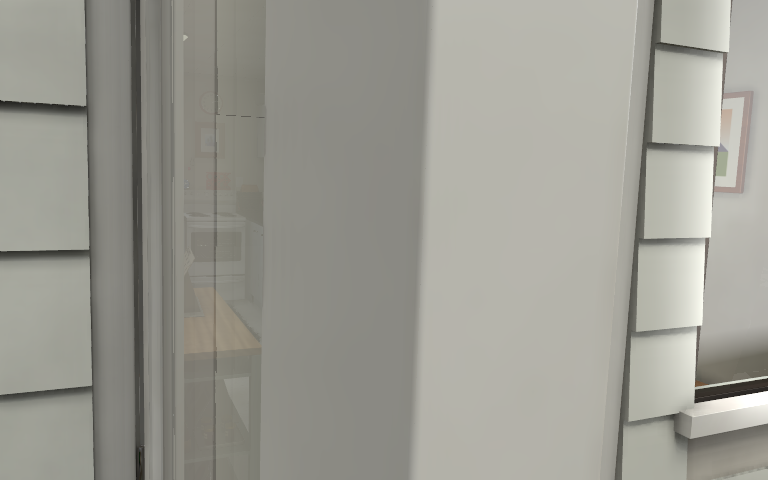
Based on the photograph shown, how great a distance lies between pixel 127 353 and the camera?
2.678ft

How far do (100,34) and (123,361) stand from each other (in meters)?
0.409

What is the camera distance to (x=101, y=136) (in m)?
0.770

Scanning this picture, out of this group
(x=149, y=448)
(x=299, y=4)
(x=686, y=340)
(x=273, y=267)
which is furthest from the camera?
(x=686, y=340)

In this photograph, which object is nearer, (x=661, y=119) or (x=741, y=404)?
(x=661, y=119)

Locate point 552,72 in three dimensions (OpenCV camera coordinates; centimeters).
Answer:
(2.7, -2.7, 10.1)

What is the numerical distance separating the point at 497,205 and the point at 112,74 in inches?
30.66

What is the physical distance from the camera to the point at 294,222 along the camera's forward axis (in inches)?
6.23

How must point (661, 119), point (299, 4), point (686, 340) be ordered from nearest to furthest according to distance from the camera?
point (299, 4), point (661, 119), point (686, 340)

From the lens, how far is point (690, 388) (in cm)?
122.8

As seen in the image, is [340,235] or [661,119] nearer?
[340,235]

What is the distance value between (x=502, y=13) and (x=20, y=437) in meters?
0.856

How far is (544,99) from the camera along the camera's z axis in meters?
0.101

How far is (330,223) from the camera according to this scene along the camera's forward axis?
133mm

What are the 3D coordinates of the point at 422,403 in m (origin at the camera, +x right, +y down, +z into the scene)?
(0.006, 0.026, 0.099)

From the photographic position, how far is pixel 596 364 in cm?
11.2

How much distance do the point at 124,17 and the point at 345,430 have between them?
2.545 ft

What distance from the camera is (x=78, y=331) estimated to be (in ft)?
2.536

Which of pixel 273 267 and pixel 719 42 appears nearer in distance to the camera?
pixel 273 267

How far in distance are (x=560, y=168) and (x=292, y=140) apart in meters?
0.077

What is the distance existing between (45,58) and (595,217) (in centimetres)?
77.5

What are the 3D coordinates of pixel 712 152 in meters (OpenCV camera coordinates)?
(0.619, -0.165, 1.185)

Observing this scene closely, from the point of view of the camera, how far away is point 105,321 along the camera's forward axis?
0.798 metres
